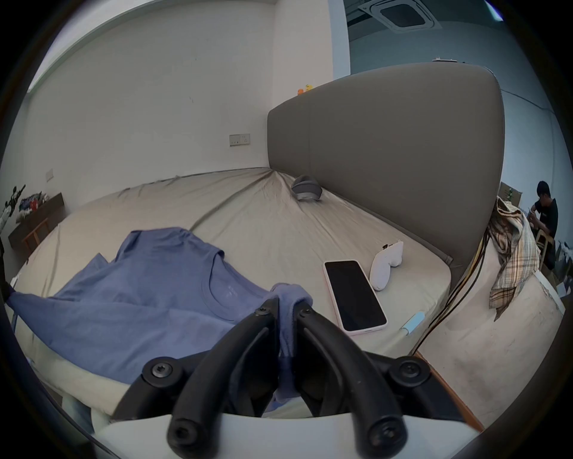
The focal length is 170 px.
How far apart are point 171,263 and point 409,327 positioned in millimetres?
446

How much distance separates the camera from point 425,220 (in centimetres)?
34.9

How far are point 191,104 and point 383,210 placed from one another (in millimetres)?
1501

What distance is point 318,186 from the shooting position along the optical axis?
59.1cm

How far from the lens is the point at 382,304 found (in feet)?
0.749

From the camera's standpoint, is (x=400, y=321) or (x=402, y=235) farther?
(x=402, y=235)

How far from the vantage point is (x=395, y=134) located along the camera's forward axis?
1.199ft

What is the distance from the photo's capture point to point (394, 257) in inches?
11.43

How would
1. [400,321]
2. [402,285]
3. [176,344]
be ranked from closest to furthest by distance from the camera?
[176,344] < [400,321] < [402,285]

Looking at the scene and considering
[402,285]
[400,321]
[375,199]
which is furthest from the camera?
[375,199]

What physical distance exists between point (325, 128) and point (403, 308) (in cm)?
69.9

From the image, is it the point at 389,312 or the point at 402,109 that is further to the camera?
the point at 402,109

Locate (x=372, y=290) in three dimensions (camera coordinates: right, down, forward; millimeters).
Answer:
(146, 103, 252)

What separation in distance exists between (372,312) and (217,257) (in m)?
0.292

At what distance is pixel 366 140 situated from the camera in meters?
0.465

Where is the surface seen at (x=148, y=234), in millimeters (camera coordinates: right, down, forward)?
(-389, 13, 373)

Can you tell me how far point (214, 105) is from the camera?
1052 millimetres

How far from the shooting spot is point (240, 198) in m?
0.658

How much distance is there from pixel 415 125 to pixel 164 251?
0.697 meters

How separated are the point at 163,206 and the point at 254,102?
1.159 m

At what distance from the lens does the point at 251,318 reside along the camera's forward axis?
0.080 metres

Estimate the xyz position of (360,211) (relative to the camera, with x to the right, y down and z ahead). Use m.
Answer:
(0.260, -0.065, 0.559)

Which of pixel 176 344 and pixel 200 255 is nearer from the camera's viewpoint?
pixel 176 344
